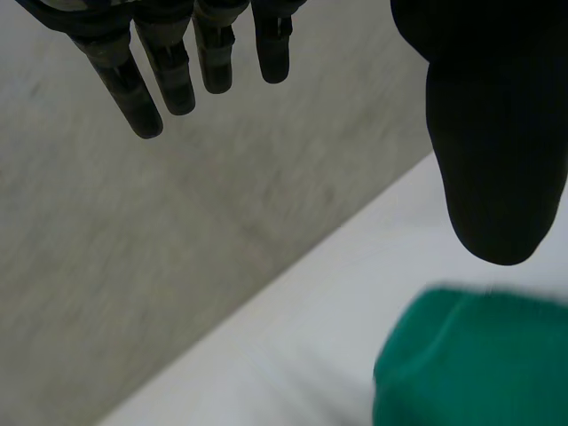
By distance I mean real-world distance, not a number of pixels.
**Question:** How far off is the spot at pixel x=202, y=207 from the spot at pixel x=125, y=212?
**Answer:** distance from the spot at pixel x=125, y=212 to the spot at pixel x=202, y=207 is roughly 0.129 metres

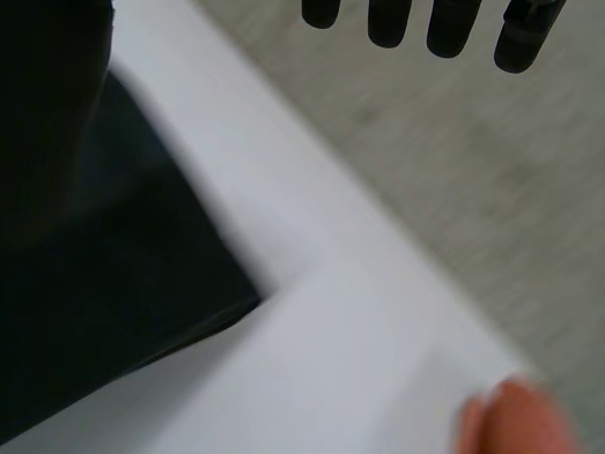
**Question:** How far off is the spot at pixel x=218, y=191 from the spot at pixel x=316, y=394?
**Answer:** distance from the spot at pixel x=316, y=394 to the spot at pixel x=218, y=191 is roughly 0.166 metres

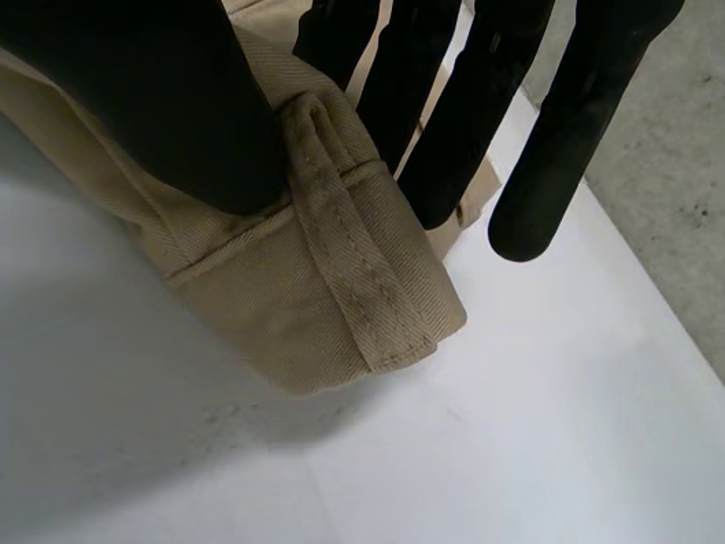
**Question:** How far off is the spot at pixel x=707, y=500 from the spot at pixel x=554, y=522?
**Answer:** distance from the spot at pixel x=554, y=522 to the spot at pixel x=707, y=500 is roughly 0.182 metres

